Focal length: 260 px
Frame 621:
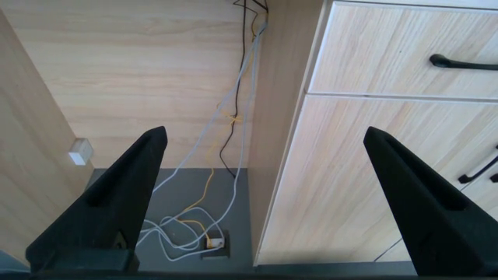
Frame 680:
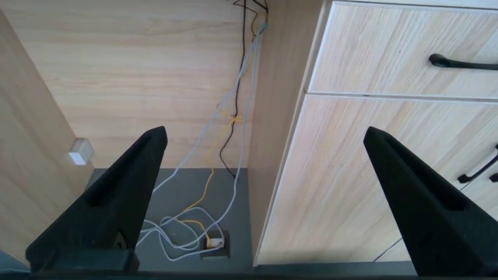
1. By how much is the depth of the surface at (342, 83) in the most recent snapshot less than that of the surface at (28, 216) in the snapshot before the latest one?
46.9 cm
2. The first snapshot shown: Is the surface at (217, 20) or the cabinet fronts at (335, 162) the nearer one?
the cabinet fronts at (335, 162)
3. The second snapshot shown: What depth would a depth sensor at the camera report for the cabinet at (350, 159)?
49.6 cm
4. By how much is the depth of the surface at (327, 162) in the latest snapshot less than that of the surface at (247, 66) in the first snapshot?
34.4 cm
